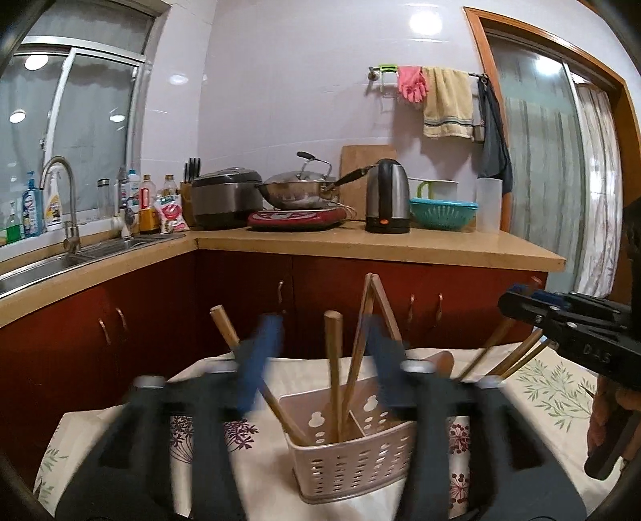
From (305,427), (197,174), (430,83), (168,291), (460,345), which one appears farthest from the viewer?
(197,174)

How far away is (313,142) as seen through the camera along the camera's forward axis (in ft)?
3.68

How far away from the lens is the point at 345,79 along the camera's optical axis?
0.99 metres

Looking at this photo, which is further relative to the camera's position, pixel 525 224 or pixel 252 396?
pixel 525 224

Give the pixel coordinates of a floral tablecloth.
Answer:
(182,461)

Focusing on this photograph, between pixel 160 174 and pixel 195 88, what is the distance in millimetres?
666

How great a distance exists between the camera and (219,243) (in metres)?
0.72

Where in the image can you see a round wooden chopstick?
(333, 361)

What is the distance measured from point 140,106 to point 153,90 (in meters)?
0.12

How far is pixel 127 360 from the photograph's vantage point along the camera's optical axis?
0.47 meters

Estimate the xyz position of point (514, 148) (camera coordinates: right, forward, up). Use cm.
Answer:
(111.9, 99.4, 63.5)

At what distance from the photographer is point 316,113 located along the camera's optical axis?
1080 mm

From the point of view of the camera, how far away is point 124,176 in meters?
0.81

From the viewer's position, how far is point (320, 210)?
2.675 ft

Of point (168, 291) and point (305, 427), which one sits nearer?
point (305, 427)

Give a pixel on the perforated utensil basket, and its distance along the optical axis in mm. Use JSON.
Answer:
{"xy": [353, 453], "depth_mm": 145}

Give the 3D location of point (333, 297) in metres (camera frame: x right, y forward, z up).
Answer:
(0.033, 0.650, -0.103)

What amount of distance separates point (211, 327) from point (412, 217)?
0.91 metres

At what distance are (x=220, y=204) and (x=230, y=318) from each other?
42.0cm

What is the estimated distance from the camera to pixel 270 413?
12.59 inches
